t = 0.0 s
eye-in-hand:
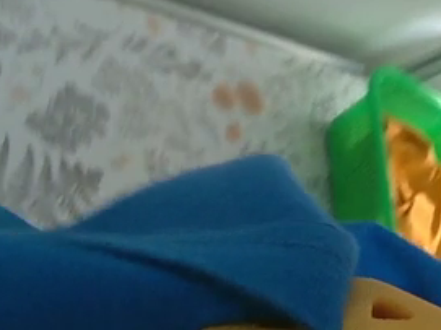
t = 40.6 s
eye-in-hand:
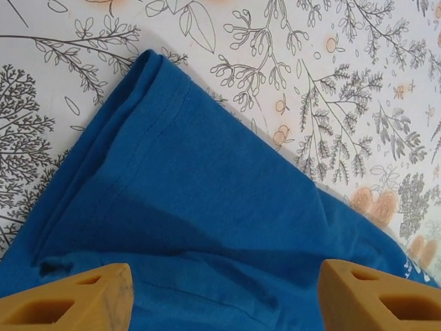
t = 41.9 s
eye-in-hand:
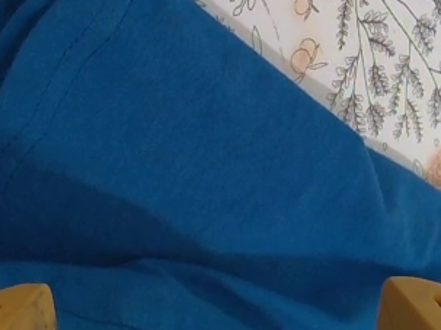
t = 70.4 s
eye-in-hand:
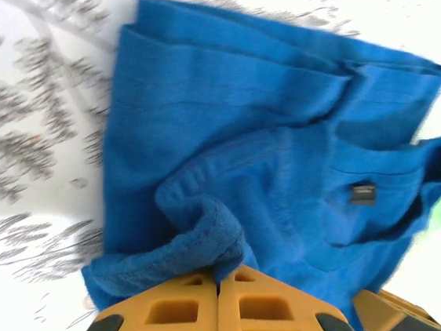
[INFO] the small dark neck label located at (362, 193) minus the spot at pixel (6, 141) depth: 10.4 centimetres
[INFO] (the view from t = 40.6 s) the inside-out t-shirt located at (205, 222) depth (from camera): 18.8 centimetres
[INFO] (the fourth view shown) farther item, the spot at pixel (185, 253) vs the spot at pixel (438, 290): the spot at pixel (438, 290)
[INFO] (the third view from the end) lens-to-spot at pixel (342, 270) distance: 8.3 centimetres
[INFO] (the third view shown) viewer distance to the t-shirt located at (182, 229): 19.5 centimetres
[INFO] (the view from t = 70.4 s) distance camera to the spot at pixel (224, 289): 7.4 centimetres
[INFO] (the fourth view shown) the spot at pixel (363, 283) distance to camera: 26.3 centimetres
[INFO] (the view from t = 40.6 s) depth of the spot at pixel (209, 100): 16.2 centimetres
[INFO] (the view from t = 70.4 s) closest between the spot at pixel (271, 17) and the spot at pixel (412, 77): the spot at pixel (271, 17)
